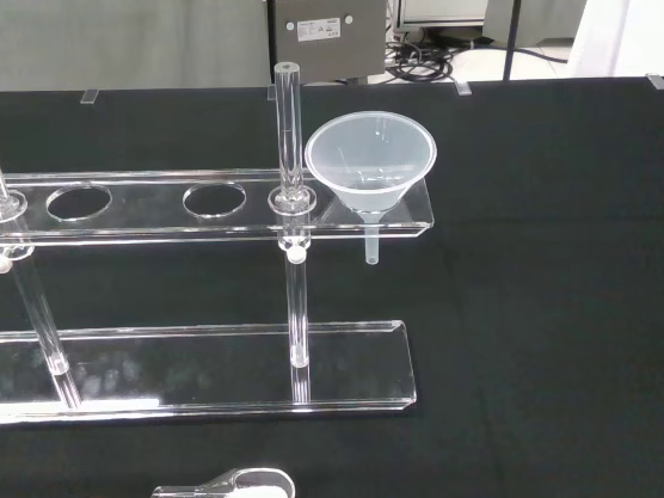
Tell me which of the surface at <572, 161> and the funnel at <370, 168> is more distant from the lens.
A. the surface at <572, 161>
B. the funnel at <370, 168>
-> A.
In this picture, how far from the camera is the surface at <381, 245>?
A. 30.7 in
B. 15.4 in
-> A.
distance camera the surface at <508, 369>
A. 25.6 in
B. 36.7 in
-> A.
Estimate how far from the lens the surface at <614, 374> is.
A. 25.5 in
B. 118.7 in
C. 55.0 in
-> A.
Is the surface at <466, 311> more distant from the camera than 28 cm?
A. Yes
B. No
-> A.
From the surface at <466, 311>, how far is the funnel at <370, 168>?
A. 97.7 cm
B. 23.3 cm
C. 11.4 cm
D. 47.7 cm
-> B.
